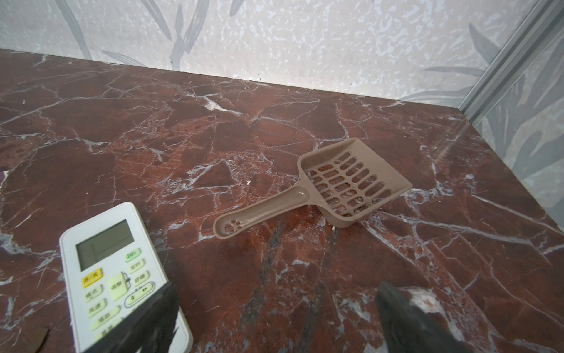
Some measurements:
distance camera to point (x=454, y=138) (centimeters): 30.8
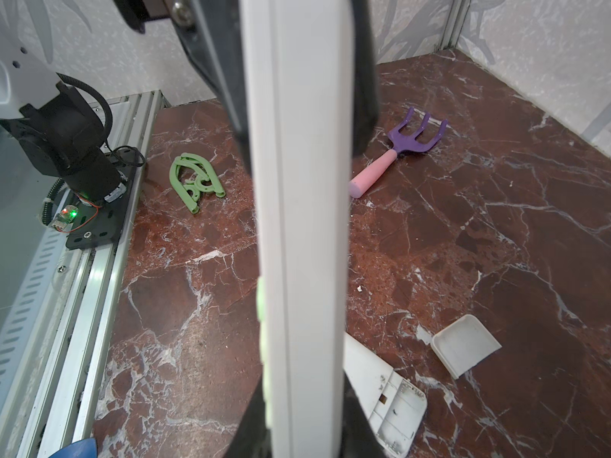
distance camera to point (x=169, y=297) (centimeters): 31.1
